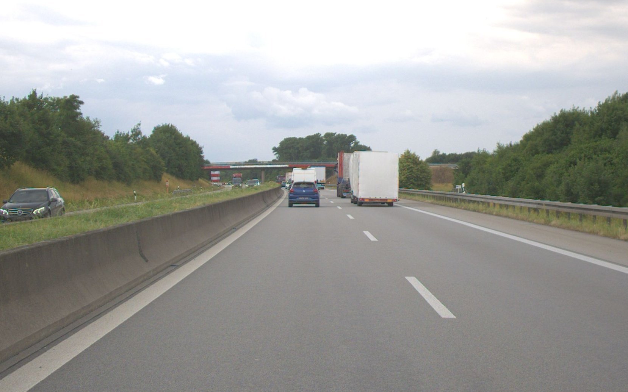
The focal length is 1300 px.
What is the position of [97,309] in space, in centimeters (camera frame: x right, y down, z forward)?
(-237, 124, 1427)

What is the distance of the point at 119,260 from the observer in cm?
1701

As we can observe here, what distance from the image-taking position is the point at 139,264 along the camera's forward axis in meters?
18.4

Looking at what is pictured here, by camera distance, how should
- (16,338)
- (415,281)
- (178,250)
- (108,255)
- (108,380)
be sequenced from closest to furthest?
(108,380)
(16,338)
(108,255)
(415,281)
(178,250)

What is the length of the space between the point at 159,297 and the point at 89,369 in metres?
6.24

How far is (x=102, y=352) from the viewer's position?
11.2 meters

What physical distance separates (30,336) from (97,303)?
310 centimetres

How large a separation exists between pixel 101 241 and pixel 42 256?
326 centimetres

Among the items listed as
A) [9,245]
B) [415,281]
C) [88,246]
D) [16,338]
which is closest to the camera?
[16,338]

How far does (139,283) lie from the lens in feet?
57.2

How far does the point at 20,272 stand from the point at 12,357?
142cm

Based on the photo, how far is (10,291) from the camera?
11399 millimetres

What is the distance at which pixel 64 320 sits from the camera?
12629mm

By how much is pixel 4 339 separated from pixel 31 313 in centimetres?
121

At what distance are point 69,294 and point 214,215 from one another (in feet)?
58.8

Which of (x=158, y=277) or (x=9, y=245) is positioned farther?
(x=158, y=277)

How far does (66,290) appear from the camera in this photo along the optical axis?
1356 cm

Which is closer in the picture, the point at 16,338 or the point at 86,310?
the point at 16,338

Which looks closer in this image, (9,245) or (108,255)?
(9,245)

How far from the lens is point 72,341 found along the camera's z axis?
1186 cm

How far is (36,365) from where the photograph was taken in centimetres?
1038

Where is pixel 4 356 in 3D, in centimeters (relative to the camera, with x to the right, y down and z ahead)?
(-244, 126, 1029)

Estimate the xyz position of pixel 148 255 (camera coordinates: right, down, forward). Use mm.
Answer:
(-2486, 886, 19564)
